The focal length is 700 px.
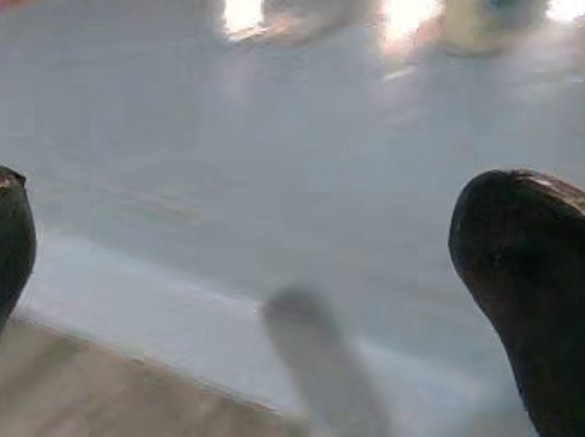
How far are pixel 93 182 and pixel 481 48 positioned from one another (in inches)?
10.16

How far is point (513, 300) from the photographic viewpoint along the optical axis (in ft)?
0.308

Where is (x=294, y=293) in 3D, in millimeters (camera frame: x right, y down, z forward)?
(0, 24, 234)

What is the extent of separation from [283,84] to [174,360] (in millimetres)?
186

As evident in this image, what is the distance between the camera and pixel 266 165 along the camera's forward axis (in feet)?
1.005

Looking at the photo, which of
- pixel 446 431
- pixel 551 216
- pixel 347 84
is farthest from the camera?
pixel 347 84

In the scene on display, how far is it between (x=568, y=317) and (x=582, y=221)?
1.1 cm

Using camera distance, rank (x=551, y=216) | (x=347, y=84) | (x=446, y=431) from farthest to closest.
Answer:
(x=347, y=84) → (x=446, y=431) → (x=551, y=216)

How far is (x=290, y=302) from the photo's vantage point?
23.0cm

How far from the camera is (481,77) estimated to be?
40.1cm

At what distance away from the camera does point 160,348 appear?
9.70 inches

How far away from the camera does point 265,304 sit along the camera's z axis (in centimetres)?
22.9

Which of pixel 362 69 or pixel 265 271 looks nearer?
pixel 265 271

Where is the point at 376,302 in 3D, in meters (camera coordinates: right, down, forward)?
(0.027, 0.027, 0.235)

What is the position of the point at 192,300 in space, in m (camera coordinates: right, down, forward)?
(-0.033, 0.027, 0.233)

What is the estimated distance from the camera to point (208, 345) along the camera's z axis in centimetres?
23.7

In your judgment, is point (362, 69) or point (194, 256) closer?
point (194, 256)

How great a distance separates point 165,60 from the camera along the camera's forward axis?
39.9 cm

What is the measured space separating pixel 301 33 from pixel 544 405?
1.248ft

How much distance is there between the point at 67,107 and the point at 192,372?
16.9cm

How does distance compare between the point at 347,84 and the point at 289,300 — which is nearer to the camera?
the point at 289,300

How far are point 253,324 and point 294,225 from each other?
0.176ft

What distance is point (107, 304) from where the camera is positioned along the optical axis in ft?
0.816
